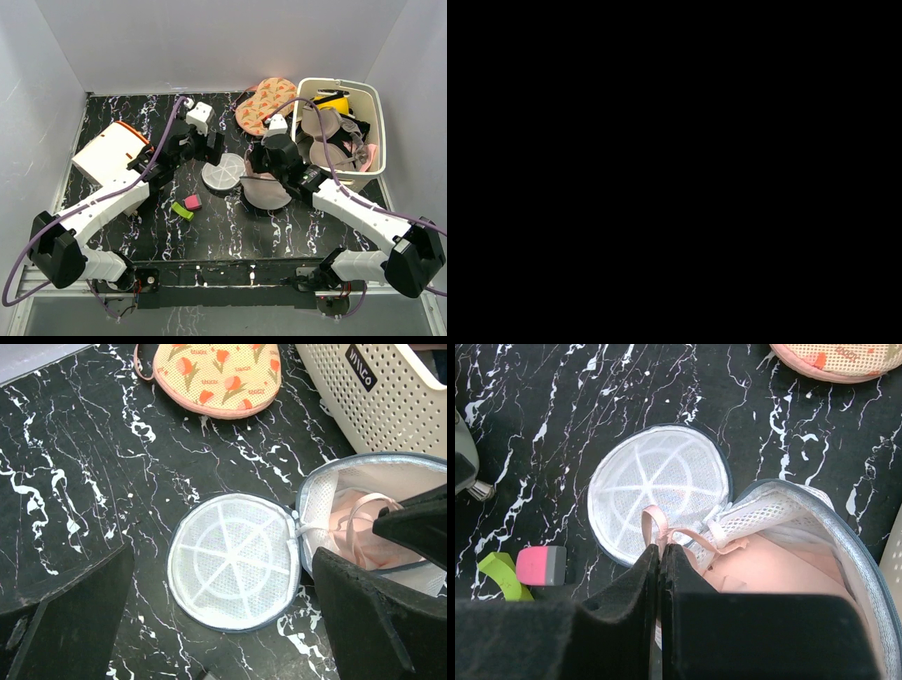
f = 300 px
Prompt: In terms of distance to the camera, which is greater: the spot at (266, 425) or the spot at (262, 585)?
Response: The spot at (266, 425)

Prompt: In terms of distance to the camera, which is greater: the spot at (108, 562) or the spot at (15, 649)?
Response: The spot at (108, 562)

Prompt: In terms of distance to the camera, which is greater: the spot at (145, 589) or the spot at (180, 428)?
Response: The spot at (180, 428)

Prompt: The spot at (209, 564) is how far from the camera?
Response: 13.4 in

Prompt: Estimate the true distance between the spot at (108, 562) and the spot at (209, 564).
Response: 8.9 in

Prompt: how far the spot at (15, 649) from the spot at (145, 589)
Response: 11.7 in

